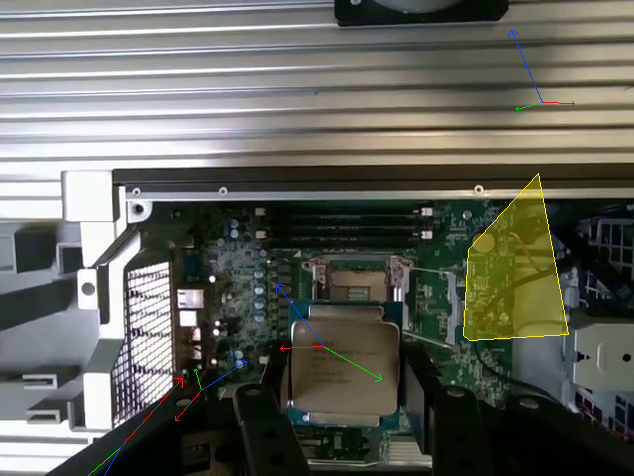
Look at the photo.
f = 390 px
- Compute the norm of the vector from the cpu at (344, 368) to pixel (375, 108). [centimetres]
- 30.2 centimetres
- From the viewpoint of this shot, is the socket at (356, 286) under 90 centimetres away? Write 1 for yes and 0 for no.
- 1
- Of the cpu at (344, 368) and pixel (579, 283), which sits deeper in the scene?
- pixel (579, 283)
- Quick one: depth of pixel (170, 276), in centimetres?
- 34.0 centimetres
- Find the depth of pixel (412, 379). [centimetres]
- 12.5 centimetres
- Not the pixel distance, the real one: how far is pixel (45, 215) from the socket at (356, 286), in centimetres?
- 32.6 centimetres
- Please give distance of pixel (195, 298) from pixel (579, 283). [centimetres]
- 34.6 centimetres
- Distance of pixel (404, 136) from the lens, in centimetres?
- 38.1 centimetres
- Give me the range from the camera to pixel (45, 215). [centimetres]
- 39.8 centimetres
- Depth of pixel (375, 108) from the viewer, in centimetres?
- 38.1 centimetres
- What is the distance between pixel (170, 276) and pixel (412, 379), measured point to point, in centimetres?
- 26.8 centimetres
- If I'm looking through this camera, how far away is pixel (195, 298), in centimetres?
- 34.7 centimetres
